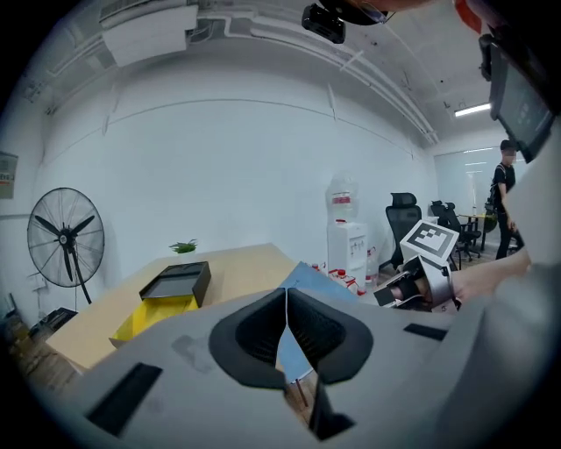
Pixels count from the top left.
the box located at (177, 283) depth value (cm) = 37.1
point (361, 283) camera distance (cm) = 120.3
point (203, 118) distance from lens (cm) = 86.1
